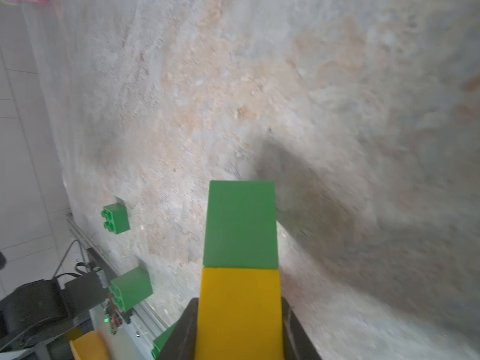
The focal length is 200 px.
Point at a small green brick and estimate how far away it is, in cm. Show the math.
Pixel: (114, 213)
Endpoints: (112, 204), (118, 233)
Apparent size = √((118 - 112)² + (233 - 204)²) = 30 px
True size ≈ 3.9 cm
Distance from the camera = focal length · true size / apparent size = 200 · 3.9 / 30 = 26.0 cm
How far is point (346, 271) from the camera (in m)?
0.10
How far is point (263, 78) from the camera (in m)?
0.11
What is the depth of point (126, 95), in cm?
21.1
